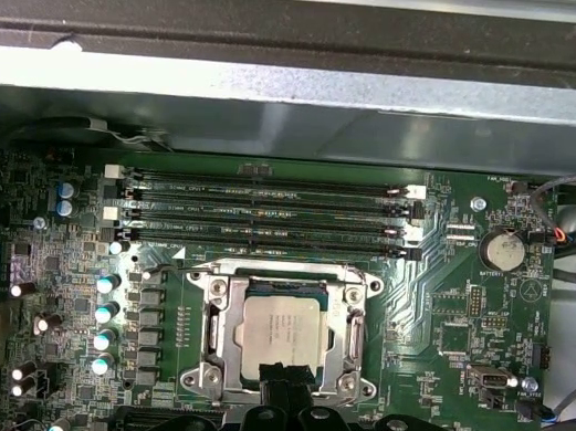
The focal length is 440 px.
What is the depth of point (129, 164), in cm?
22.6
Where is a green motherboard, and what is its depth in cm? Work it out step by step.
Pixel: (440, 254)
Edges: (11, 310), (546, 329)
Size in pixels = √((546 - 11)² + (329 - 310)²) = 535 px
Real size ≈ 28.2 cm
Depth = focal length · real size / size in pixels = 440 · 28.2 / 535 = 23.2 cm
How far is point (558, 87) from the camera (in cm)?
8.0
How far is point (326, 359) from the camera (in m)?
0.22
